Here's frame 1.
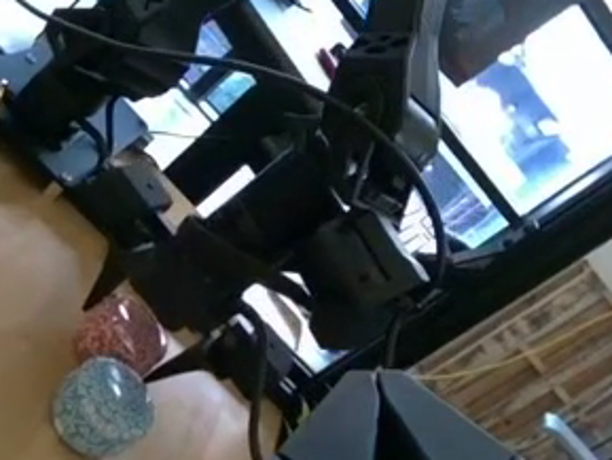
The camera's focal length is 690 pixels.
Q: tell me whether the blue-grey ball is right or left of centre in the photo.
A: Left.
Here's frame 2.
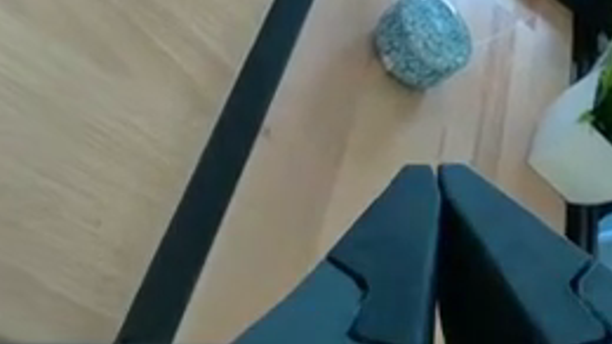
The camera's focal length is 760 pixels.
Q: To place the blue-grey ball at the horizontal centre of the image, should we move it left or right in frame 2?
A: Left.
